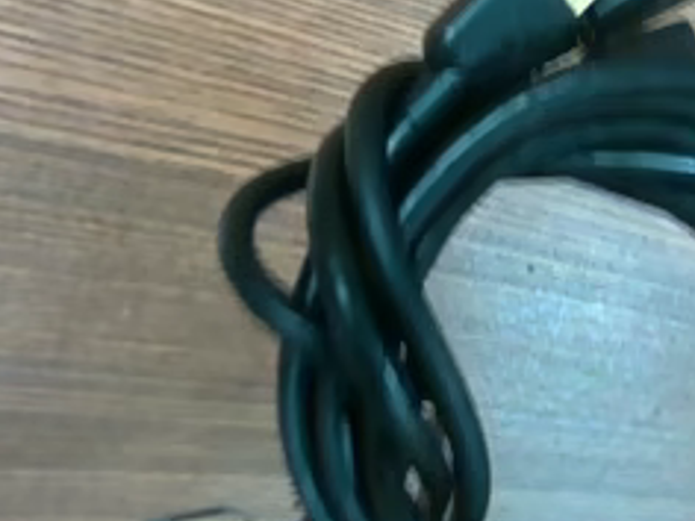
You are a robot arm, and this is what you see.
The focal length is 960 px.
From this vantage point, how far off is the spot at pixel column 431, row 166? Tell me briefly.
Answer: From the lens, the spot at pixel column 431, row 166 is about 13.1 cm away.
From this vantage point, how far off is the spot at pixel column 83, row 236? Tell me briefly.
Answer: From the lens, the spot at pixel column 83, row 236 is about 23.9 cm away.
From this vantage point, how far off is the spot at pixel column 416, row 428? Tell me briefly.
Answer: From the lens, the spot at pixel column 416, row 428 is about 13.0 cm away.
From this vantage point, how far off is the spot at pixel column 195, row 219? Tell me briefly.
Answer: From the lens, the spot at pixel column 195, row 219 is about 24.8 cm away.
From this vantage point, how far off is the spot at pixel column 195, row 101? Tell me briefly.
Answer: From the lens, the spot at pixel column 195, row 101 is about 24.3 cm away.
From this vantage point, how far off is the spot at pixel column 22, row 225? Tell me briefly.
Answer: From the lens, the spot at pixel column 22, row 225 is about 23.4 cm away.
